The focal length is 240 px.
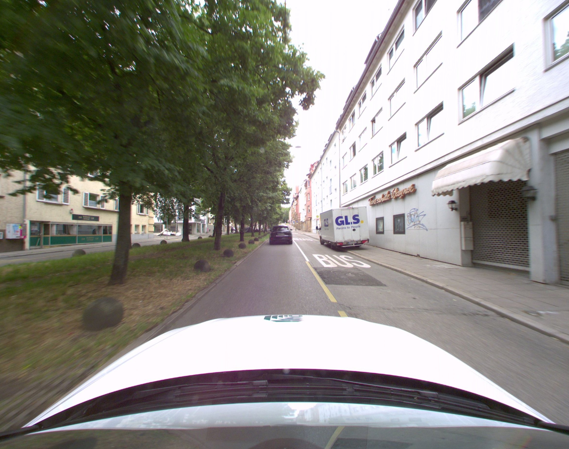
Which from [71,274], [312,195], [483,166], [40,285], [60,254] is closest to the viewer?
[40,285]

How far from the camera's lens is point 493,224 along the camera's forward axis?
28.5ft

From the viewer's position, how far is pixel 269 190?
22.8 meters

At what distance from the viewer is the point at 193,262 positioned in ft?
29.2

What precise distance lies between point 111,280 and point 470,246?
10.9 meters

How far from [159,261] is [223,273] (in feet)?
7.84

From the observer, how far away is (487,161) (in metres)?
6.46

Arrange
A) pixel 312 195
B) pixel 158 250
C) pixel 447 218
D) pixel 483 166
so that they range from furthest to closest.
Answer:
pixel 312 195 → pixel 158 250 → pixel 447 218 → pixel 483 166

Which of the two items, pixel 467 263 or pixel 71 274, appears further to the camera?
pixel 467 263

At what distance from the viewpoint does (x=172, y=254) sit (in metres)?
10.5

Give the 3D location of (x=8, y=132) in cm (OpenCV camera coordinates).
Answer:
(-293, -96, 246)

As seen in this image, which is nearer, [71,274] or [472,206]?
[71,274]

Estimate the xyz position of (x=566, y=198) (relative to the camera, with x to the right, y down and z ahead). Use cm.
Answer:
(675, -61, 579)

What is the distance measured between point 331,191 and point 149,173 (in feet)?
97.5

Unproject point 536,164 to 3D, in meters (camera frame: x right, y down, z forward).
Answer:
(6.41, -1.51, 6.14)

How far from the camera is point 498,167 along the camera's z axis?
20.7ft

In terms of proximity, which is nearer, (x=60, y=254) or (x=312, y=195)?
(x=60, y=254)

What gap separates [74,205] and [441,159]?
89.5ft

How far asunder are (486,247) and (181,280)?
10308 mm

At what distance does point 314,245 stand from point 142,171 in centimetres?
1670

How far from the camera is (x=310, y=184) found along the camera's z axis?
193 feet

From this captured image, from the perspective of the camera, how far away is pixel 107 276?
5816 mm

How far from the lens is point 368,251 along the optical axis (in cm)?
1424
